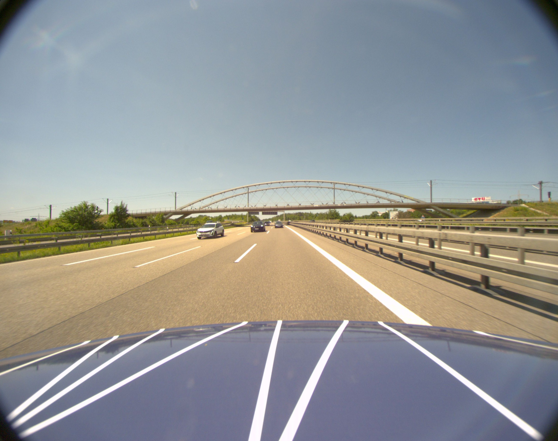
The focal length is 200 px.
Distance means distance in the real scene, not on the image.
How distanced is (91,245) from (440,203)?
72575mm

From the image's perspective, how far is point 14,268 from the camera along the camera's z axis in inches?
354

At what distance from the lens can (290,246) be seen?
11935 mm

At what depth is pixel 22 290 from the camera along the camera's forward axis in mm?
5479

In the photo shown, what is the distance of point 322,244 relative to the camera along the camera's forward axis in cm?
1285

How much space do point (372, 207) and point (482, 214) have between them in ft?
105

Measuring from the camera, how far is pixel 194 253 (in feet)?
36.3

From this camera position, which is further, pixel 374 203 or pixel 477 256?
pixel 374 203

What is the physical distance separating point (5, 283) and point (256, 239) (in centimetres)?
1304

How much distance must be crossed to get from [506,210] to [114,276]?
82670mm

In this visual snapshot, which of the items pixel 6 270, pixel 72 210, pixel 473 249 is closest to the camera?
pixel 473 249

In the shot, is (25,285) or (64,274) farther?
(64,274)

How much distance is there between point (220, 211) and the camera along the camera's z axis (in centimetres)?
7613

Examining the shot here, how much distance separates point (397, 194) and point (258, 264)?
61.9 m

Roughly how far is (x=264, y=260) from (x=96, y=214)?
4285 cm

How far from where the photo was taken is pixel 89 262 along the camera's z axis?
961cm

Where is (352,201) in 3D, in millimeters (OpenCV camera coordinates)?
(21811, -6317, 58928)

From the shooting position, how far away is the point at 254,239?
59.5 ft

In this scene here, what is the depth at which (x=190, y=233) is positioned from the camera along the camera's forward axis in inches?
1251

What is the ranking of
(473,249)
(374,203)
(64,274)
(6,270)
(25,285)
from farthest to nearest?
1. (374,203)
2. (6,270)
3. (64,274)
4. (25,285)
5. (473,249)

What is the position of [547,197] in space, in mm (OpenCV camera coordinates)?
(76256, -7121, 55858)

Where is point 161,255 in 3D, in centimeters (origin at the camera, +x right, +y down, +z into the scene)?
(-645, 181, 1068)
